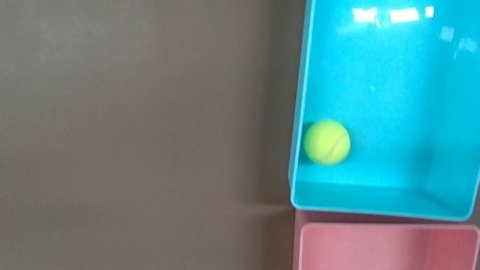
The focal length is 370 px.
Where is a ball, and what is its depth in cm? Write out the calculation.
Position in the image: (326, 142)
Opposite edges: (327, 120), (327, 164)
Span in the image = 164 - 120 = 44 px
Physical span ≈ 6.0 cm
Depth = focal length · physical span / span in the image = 370 · 6.0 / 44 = 50.5 cm
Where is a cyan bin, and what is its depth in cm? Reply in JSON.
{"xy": [475, 115], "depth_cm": 44.1}
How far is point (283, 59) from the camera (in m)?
0.510
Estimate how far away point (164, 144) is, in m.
0.550
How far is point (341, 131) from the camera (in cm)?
49.4
